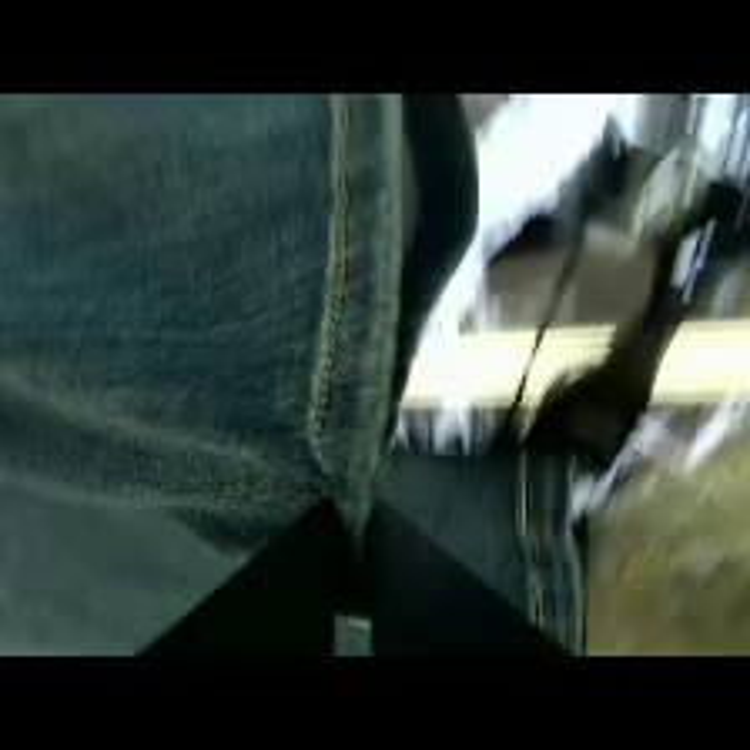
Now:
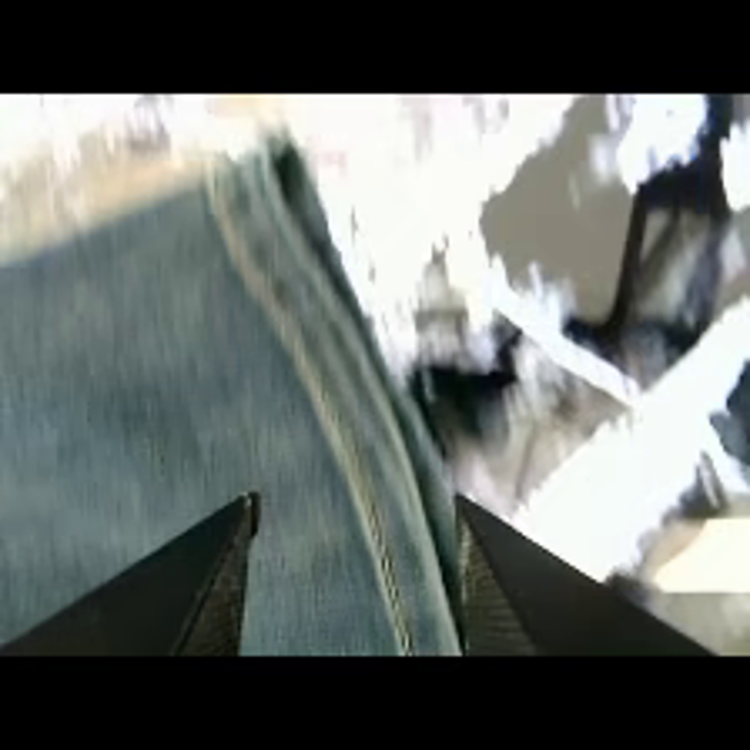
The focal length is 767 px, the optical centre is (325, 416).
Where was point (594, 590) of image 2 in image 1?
on the gripper
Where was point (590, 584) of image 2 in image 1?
on the gripper
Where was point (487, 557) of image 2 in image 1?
on the gripper
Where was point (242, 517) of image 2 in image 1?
on the gripper
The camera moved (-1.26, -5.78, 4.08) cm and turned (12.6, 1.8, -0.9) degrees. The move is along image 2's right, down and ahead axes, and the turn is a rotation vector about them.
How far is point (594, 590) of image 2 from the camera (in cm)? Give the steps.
Match in image 1: it moves with the camera, so can't triangulate
Estimated depth ~ 11.9 cm
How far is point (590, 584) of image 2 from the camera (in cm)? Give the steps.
Match in image 1: it moves with the camera, so can't triangulate
Estimated depth ~ 12.1 cm
